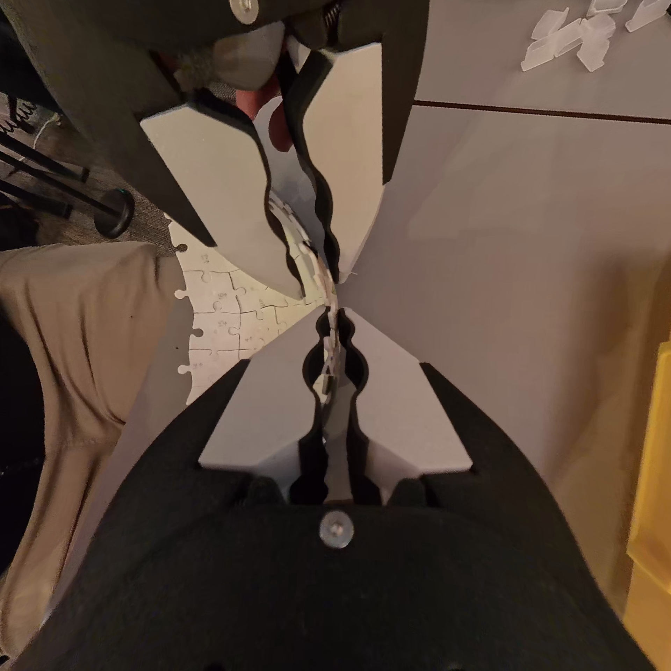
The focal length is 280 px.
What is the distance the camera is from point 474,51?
0.186 meters

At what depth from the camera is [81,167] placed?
4.912 ft

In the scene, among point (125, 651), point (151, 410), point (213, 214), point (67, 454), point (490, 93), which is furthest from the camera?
point (67, 454)

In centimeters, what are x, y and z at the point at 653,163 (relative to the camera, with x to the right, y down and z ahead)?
(15.5, -8.4, 13.7)

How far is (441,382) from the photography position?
3.44 inches

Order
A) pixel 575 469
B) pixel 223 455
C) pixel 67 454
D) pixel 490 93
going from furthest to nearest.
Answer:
pixel 67 454
pixel 490 93
pixel 575 469
pixel 223 455

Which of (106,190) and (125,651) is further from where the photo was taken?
(106,190)

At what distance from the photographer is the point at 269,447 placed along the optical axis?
0.221ft

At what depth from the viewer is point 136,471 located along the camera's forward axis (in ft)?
0.204

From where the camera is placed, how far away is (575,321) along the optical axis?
0.140 m

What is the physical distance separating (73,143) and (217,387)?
7.558ft

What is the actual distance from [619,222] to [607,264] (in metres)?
0.022

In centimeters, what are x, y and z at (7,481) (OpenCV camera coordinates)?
(-30.0, 13.4, 25.8)

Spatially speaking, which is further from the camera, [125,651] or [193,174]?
[193,174]

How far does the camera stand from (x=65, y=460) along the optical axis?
29.6 centimetres

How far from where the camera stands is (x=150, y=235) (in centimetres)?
127.1

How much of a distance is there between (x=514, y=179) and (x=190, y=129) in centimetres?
16.5

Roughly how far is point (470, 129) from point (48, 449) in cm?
45.7

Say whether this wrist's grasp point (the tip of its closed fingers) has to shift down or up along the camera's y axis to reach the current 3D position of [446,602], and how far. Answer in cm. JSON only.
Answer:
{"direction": "down", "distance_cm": 5.5}

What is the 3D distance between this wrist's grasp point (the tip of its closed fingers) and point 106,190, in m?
1.844

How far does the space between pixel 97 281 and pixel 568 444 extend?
42.7 centimetres

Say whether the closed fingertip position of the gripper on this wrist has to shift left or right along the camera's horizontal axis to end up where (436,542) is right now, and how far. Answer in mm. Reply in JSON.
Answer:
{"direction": "right", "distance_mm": 17}

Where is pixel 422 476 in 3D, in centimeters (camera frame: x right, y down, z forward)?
(1.9, 3.1, 6.2)

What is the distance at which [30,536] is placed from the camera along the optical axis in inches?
10.66

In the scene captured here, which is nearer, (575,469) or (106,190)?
(575,469)

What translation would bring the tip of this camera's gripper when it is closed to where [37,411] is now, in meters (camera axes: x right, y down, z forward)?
(-0.303, 0.092, 0.133)

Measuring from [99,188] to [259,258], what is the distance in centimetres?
190.3
